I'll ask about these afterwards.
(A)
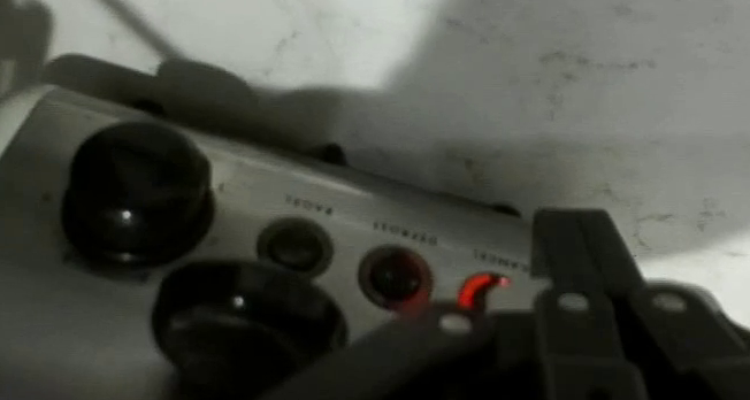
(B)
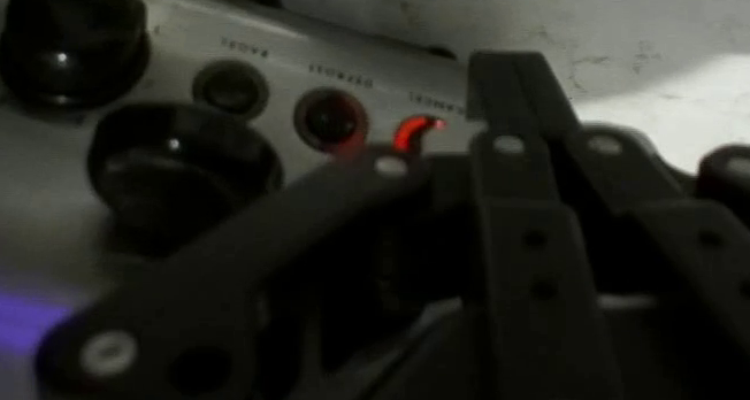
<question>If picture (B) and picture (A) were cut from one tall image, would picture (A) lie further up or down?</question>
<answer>Up.</answer>
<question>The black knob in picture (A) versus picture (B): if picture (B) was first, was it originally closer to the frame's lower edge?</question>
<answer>No.</answer>
